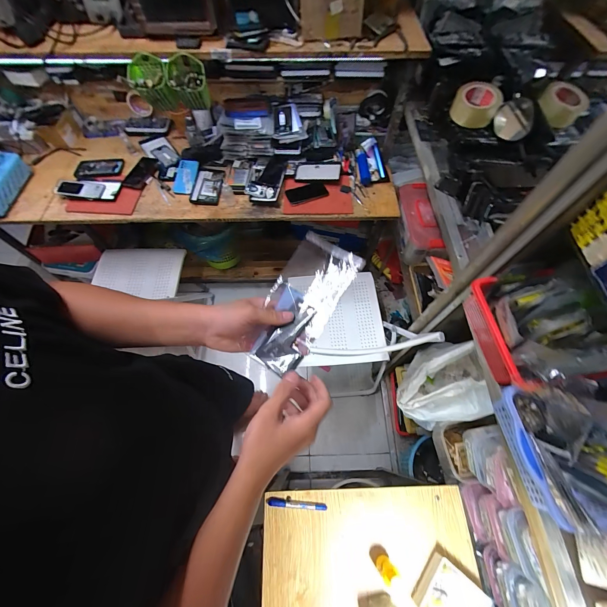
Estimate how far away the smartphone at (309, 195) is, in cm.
112.5
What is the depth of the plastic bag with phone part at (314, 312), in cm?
42.4
